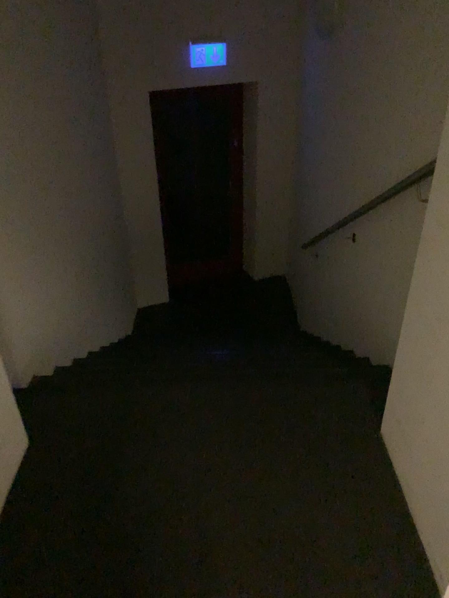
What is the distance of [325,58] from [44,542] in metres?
3.21

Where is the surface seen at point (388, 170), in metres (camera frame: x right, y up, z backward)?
(0.72, 0.53, -2.15)

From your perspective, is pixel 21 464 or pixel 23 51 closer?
pixel 21 464

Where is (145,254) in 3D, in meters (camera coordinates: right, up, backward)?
(-0.79, 0.38, -4.99)

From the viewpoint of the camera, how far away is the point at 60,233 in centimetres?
272

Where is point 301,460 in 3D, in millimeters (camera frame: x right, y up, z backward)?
(259, -555, -1640)

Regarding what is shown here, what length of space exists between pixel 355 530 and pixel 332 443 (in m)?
0.31

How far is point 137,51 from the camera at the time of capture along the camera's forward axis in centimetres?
401

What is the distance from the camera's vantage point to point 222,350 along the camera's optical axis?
2.95 meters

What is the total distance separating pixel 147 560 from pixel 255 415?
635mm

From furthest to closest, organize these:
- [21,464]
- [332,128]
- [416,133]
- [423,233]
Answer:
[332,128] > [416,133] > [21,464] > [423,233]

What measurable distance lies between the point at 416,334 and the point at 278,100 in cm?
378

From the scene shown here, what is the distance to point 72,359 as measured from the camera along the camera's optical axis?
2801 mm

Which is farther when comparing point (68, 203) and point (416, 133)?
point (68, 203)

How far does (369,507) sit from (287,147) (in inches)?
157

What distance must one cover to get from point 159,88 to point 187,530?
146 inches

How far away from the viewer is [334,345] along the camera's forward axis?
316 centimetres

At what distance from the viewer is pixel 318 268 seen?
3.76 meters

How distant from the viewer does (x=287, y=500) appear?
1.52 meters

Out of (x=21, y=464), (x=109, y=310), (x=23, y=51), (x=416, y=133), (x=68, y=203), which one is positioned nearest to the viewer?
(x=21, y=464)

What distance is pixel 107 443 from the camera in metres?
1.72

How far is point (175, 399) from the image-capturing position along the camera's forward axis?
1930mm
